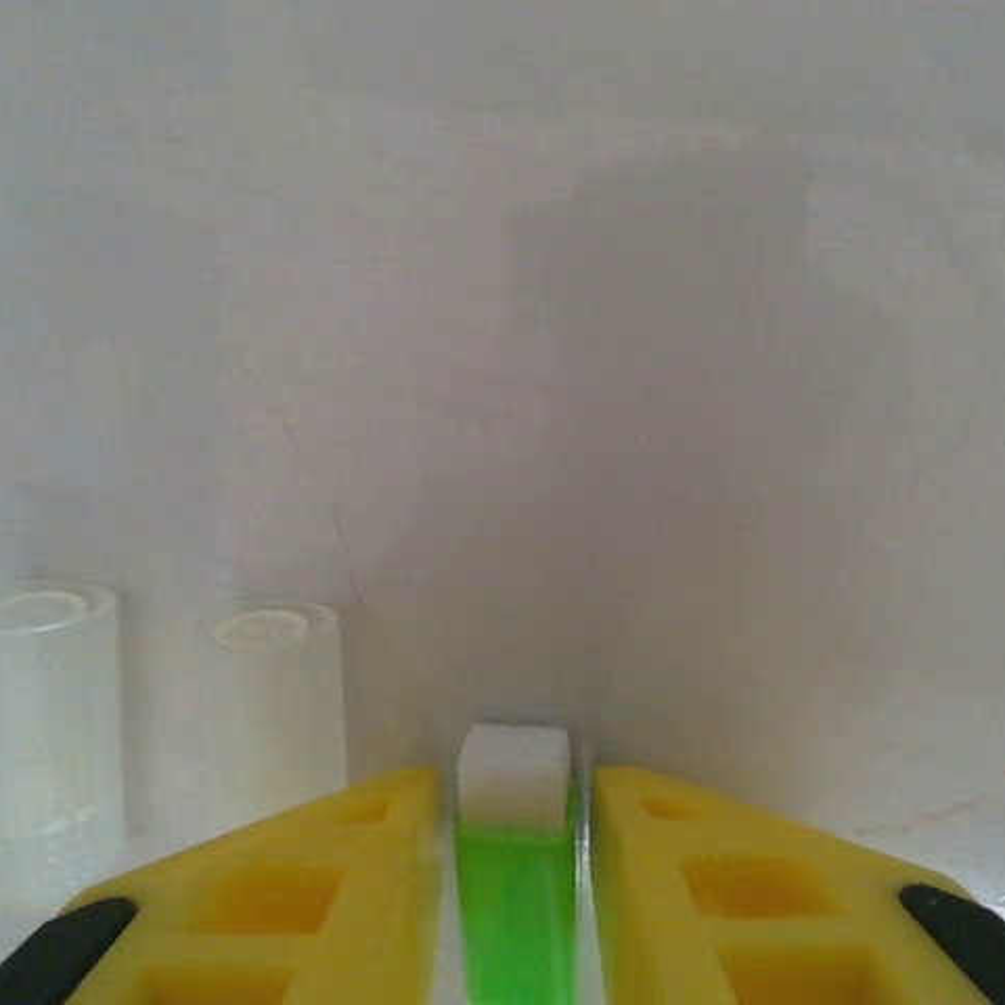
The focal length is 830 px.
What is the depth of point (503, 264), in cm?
8.0
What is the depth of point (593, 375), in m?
0.081
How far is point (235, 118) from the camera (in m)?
0.080
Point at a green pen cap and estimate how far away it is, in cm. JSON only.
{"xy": [516, 903], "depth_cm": 8.5}
